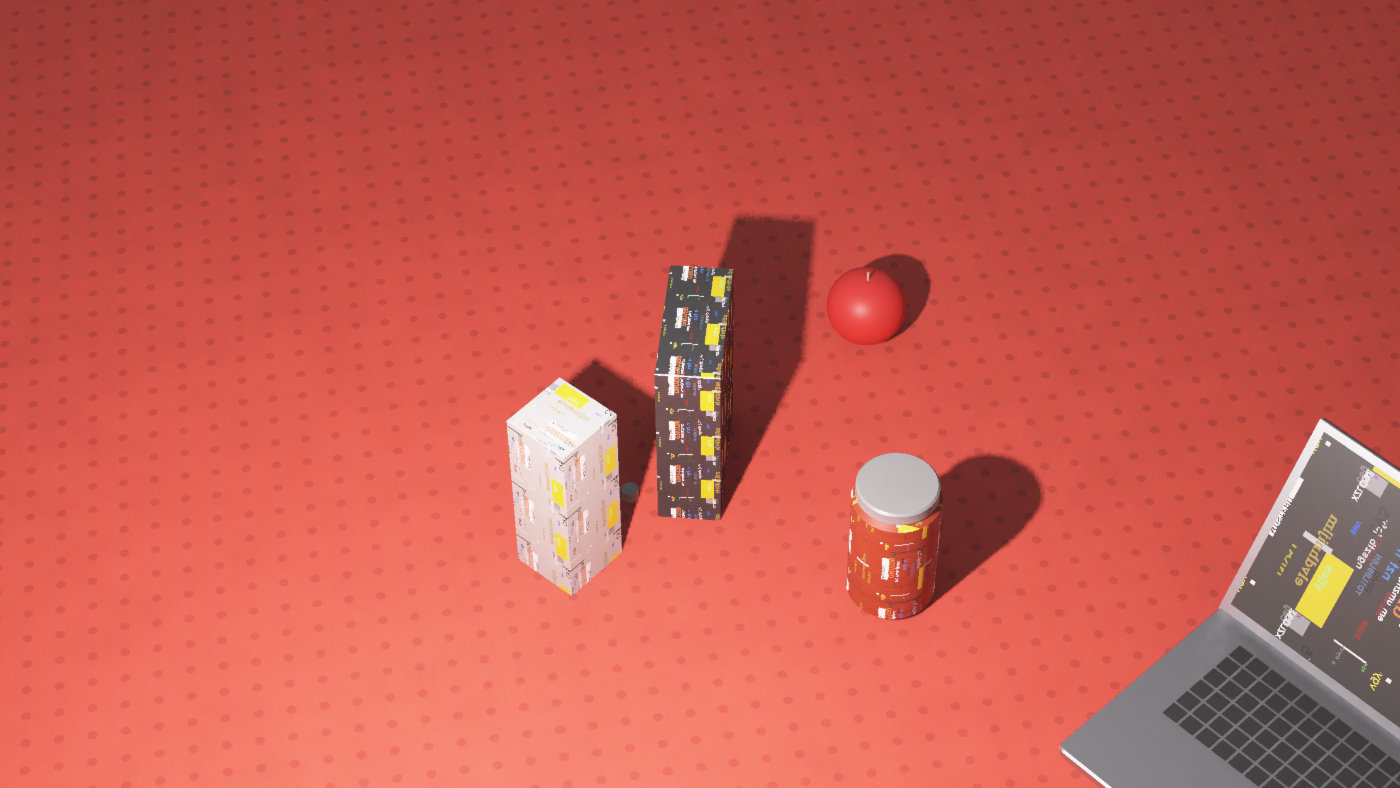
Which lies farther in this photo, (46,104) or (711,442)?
(46,104)

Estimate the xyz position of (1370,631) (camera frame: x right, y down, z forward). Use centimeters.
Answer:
(60.9, 21.6, 240.7)

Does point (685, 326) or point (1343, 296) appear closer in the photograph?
point (685, 326)

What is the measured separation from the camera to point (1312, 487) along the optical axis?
7.965 feet

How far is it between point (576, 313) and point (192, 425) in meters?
0.41

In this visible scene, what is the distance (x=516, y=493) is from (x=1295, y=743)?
2.460 feet

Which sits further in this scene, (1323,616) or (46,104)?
(46,104)

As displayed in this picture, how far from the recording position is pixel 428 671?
8.110 ft

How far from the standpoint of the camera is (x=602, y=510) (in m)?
2.49

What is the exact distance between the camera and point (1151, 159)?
294.4cm

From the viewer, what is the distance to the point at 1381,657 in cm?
240.3

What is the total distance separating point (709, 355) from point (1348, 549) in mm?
610

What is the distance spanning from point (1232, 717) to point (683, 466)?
0.56m

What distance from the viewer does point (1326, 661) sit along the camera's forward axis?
8.001ft

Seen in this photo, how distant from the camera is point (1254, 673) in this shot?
8.040ft

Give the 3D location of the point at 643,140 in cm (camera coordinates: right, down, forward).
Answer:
(-6.3, -28.4, 296.9)

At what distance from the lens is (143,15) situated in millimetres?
3120
